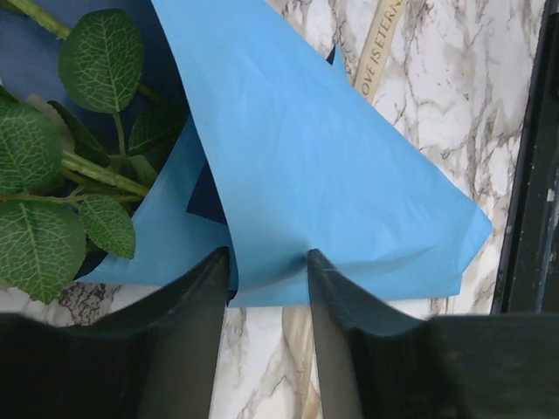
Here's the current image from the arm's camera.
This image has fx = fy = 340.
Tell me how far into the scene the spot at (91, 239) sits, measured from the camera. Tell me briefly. The depth of the spot at (91, 239) is 0.140 m.
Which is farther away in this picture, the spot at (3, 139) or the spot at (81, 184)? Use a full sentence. Of the spot at (3, 139) and the spot at (81, 184), the more distant from the viewpoint is the spot at (81, 184).
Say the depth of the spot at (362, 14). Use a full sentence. The distance between the lens and the spot at (362, 14) is 0.279 m.
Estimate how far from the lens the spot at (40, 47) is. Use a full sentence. The camera is separated from the spot at (40, 47) by 0.173 m.
